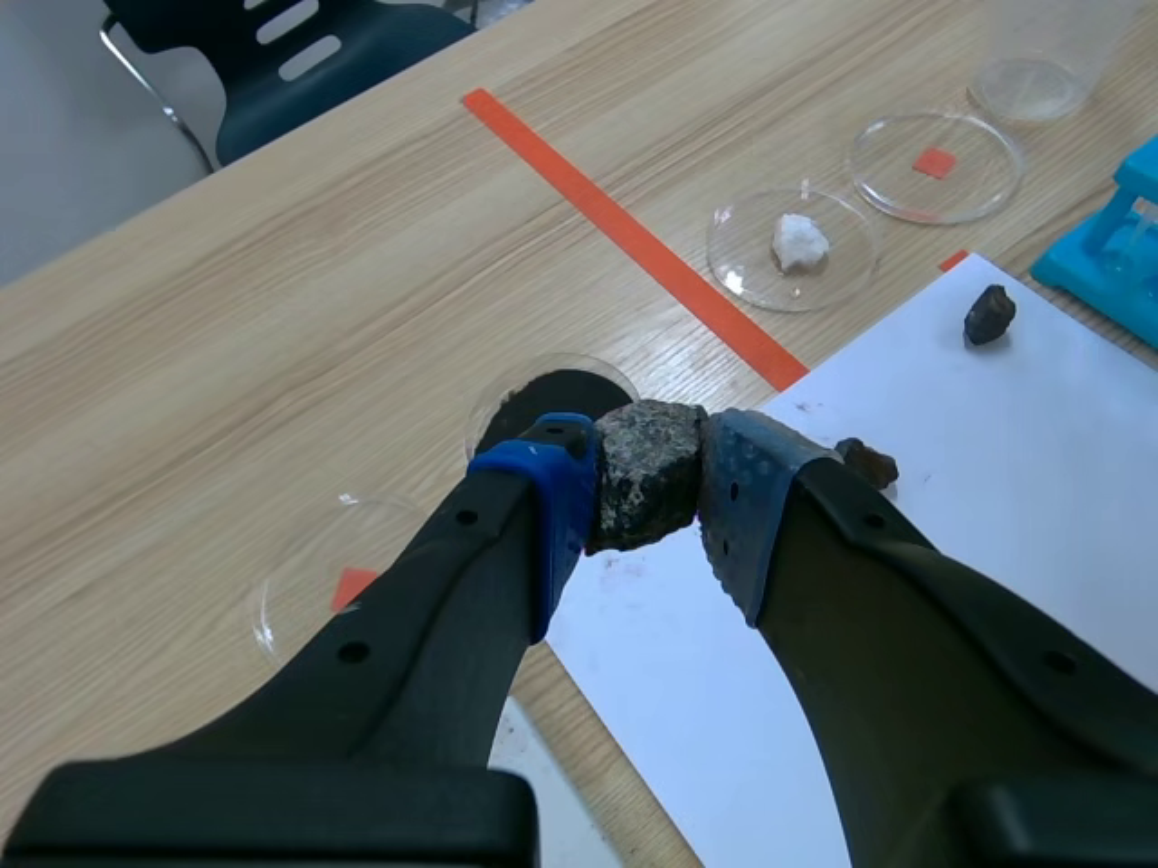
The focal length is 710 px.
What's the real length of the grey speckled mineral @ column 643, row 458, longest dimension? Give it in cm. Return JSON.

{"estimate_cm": 2.9}

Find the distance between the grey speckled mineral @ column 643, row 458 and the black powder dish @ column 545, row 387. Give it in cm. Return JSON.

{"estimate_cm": 22.4}

